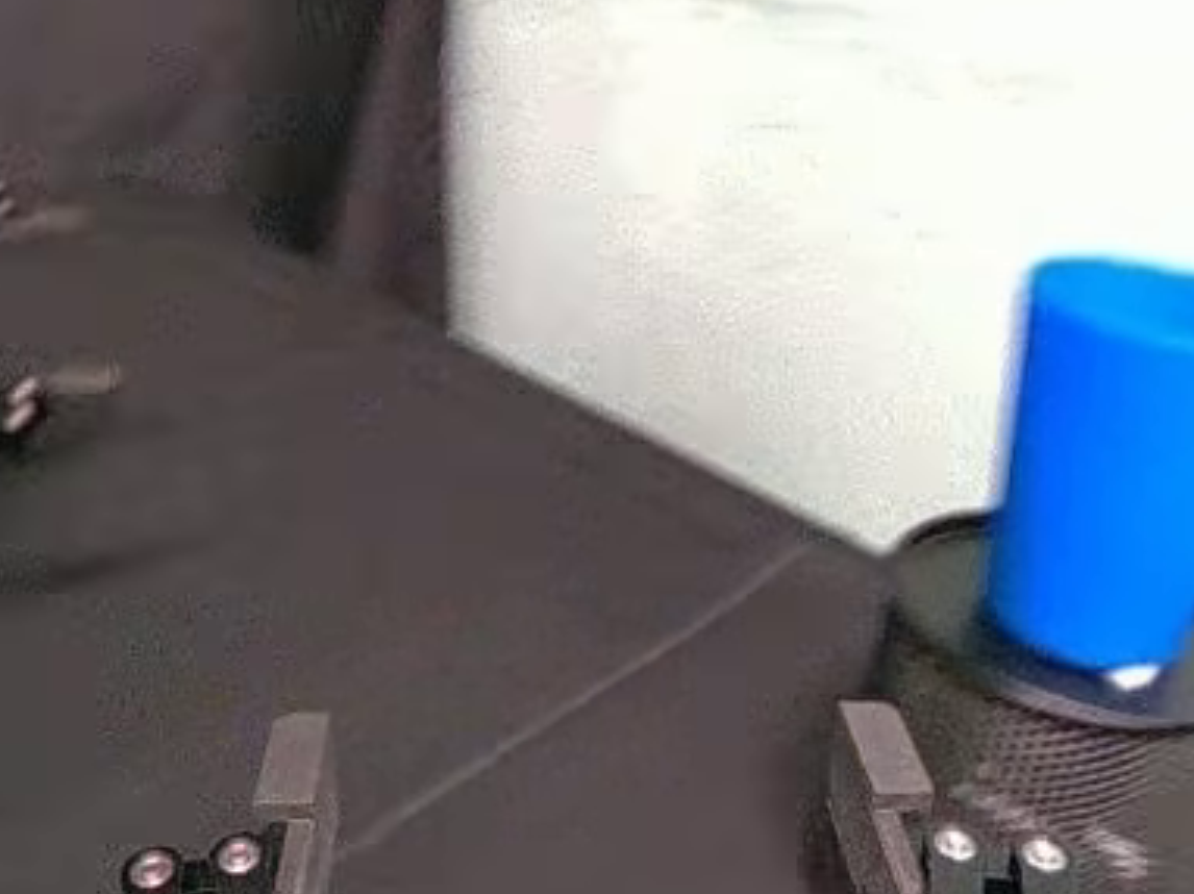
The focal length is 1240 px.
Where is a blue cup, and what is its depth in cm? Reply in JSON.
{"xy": [1167, 382], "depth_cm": 24.0}
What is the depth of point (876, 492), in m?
0.81
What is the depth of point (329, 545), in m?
0.47
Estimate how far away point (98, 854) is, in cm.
32.4
